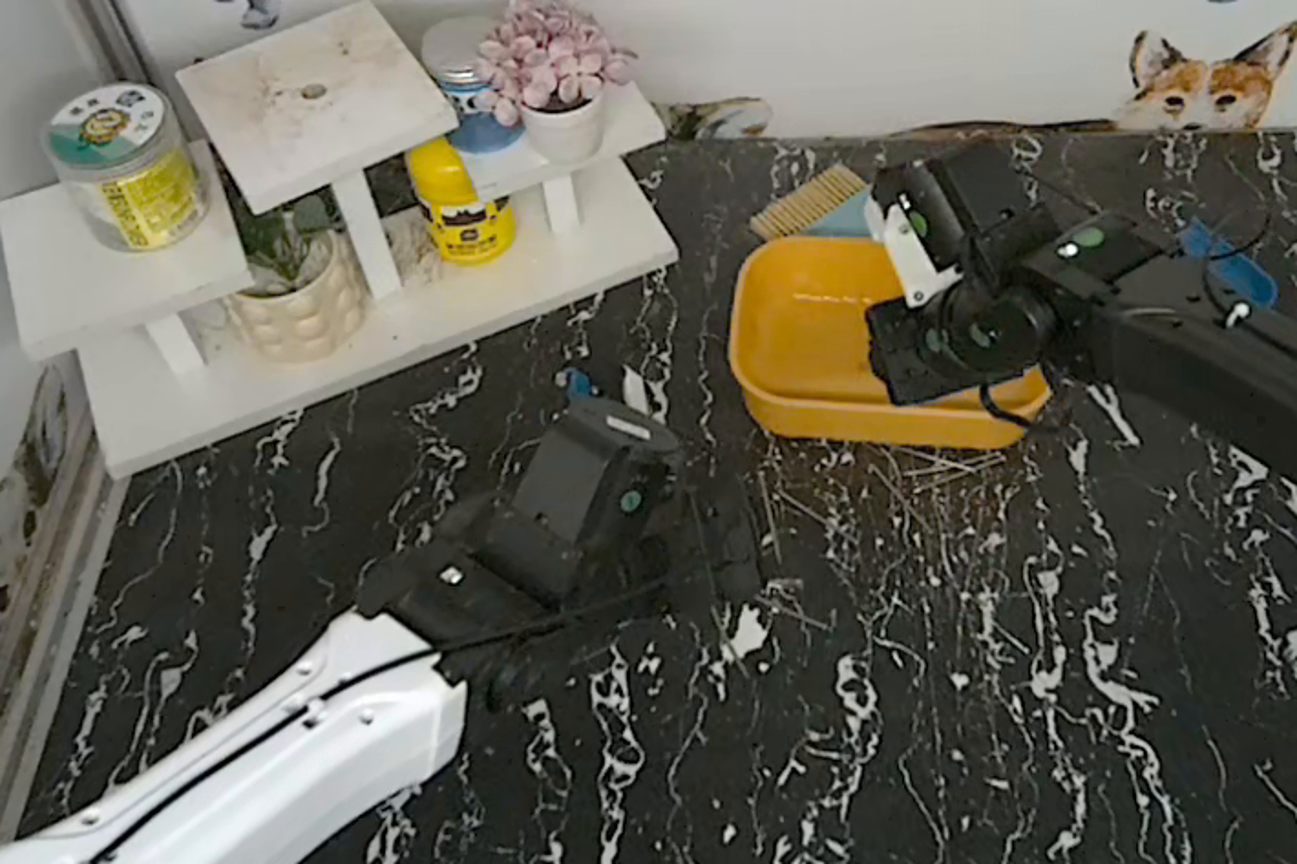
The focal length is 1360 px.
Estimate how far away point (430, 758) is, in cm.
55.9
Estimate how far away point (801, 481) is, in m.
1.023
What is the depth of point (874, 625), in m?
0.944
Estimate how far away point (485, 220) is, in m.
1.094
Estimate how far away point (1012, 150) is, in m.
1.241
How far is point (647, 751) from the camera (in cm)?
88.8
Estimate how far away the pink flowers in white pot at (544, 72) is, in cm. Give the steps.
Edges: (487, 37), (602, 108)
Real size ≈ 9.4 cm
Apparent size = √((602 - 487)² + (108 - 37)²) = 135 px
Distance = focal length × real size / apparent size = 1360 × 9.4 / 135 = 94.7 cm
